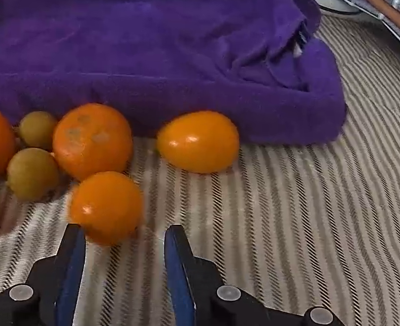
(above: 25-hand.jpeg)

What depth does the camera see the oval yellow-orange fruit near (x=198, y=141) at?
150 mm

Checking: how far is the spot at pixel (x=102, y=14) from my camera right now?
276 mm

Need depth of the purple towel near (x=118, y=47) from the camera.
235 mm

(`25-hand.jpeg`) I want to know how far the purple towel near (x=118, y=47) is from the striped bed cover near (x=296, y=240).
194 mm

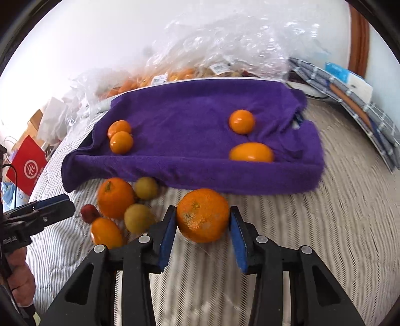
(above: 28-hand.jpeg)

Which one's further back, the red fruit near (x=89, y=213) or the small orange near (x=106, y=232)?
The red fruit

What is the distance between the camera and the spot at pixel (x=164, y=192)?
157 mm

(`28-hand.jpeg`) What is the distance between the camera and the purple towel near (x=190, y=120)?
224 mm

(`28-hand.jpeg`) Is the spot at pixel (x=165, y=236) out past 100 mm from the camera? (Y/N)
N

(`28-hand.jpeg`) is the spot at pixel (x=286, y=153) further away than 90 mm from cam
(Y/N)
Y

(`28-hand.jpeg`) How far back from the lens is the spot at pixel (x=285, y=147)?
157 mm

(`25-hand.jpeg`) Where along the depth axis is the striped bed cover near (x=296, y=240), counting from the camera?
148 mm

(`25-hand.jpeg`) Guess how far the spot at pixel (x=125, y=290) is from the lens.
123 mm

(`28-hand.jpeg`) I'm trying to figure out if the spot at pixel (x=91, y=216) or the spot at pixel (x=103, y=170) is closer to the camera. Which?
The spot at pixel (x=91, y=216)

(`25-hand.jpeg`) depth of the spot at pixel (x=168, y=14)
273 mm

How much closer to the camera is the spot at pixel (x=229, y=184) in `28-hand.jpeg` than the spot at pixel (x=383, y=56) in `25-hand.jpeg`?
160 mm

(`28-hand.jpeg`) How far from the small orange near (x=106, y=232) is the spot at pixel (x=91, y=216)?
45 mm

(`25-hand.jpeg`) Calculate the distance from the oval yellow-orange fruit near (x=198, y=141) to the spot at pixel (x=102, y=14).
208 mm

